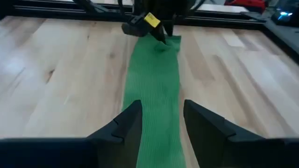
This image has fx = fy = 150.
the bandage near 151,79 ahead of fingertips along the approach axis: 0.17 metres.
